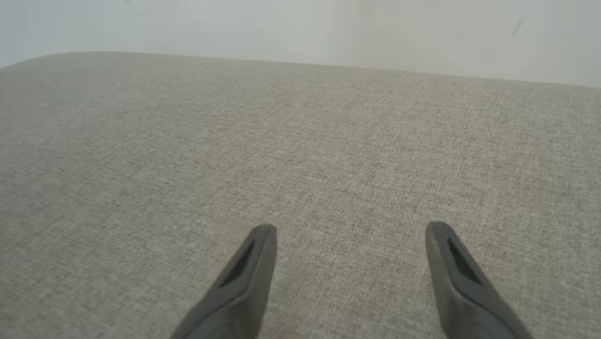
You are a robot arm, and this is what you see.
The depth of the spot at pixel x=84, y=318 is 5 inches.
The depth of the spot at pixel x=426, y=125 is 7 inches.
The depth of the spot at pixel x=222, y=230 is 6 inches.
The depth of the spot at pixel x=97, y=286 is 5 inches.
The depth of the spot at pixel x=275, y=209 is 6 inches.
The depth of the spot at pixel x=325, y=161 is 7 inches.
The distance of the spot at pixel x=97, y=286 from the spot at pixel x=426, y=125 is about 6 inches.
